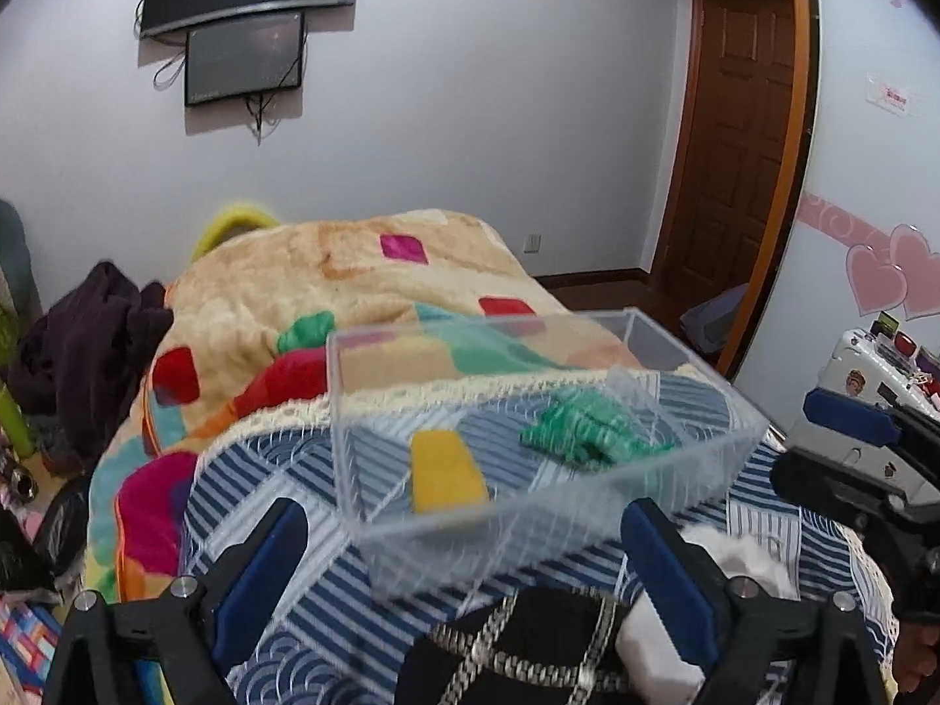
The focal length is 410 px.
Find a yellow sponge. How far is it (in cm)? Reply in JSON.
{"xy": [449, 469], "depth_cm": 21.9}
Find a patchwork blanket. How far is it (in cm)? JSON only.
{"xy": [334, 282], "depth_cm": 60.9}
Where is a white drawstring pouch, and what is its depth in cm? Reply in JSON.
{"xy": [662, 650], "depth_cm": 11.6}
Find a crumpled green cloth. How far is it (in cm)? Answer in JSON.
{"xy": [580, 427], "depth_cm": 26.7}
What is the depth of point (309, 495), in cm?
23.5
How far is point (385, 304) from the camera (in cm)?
53.9
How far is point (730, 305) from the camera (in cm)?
147.6
